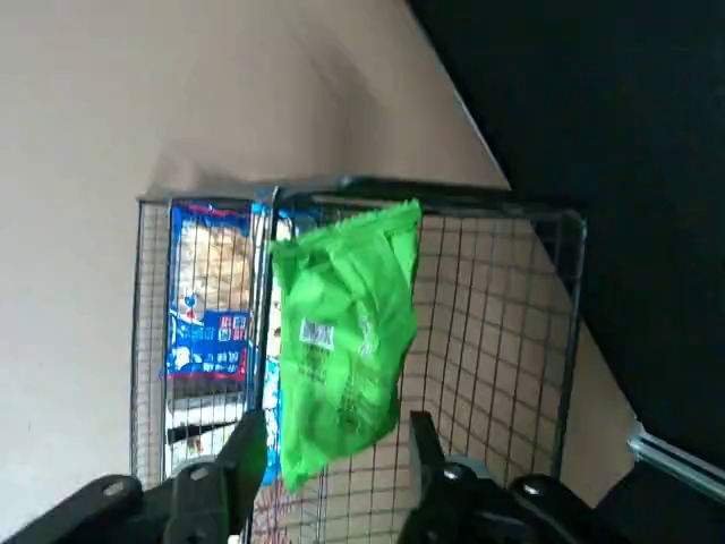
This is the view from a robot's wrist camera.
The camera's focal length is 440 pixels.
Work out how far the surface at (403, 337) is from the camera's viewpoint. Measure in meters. 0.158 m
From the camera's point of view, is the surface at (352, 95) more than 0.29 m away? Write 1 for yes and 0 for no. 1
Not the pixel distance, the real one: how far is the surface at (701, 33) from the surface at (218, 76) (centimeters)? 46.2 cm
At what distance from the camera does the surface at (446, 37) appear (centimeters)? 58.3 cm
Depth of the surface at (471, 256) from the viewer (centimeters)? 64.8 cm
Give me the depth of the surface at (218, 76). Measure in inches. 19.5 in
